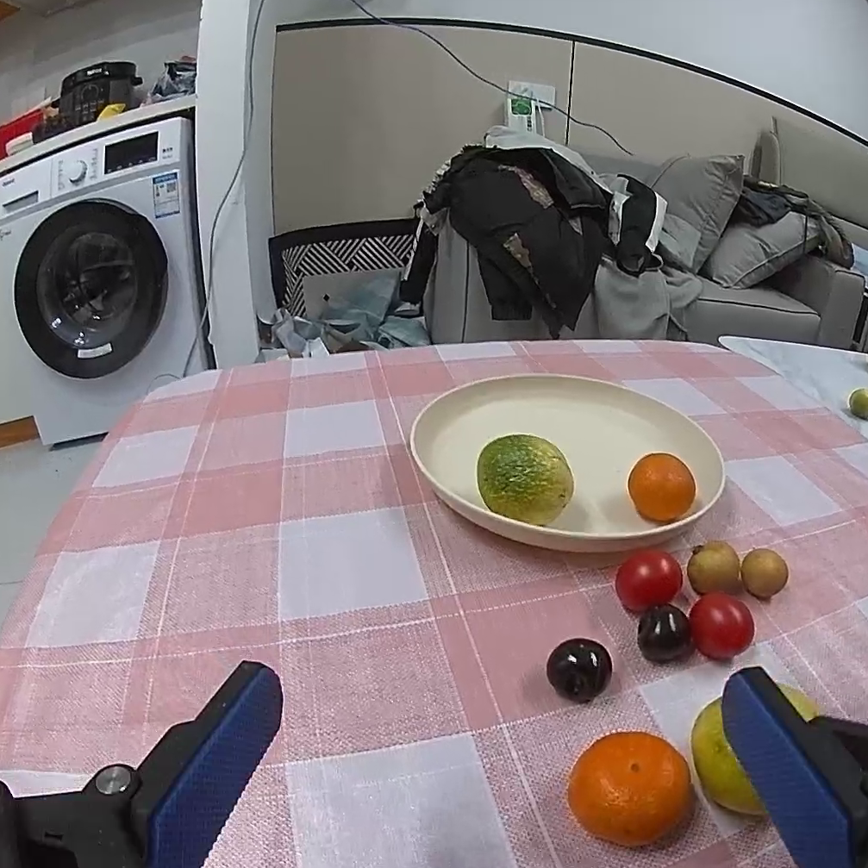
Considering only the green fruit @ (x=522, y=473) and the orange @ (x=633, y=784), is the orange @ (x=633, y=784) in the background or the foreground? The foreground.
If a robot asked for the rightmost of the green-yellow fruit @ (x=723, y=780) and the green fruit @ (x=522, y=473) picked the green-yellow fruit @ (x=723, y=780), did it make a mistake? No.
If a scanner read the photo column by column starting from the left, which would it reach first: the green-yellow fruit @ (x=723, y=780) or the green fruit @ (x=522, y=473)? The green fruit.
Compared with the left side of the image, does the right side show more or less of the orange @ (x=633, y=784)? More.
